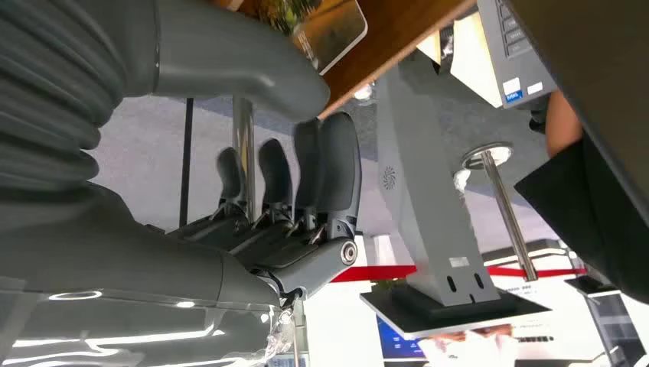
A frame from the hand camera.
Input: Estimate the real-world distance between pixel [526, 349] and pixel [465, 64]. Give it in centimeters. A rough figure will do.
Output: 681 centimeters
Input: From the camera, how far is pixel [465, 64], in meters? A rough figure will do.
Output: 0.35 meters
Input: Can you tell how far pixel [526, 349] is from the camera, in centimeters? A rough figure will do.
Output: 555 centimeters
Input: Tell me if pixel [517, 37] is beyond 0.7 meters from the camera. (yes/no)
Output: no
